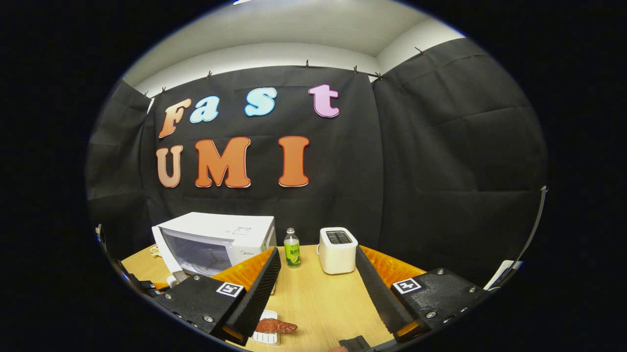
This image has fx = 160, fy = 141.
the microwave oven at (221, 240) depth value ... 35 cm
the spot at pixel (397, 270) depth value ... 9 cm
the toaster at (337, 251) depth value ... 48 cm
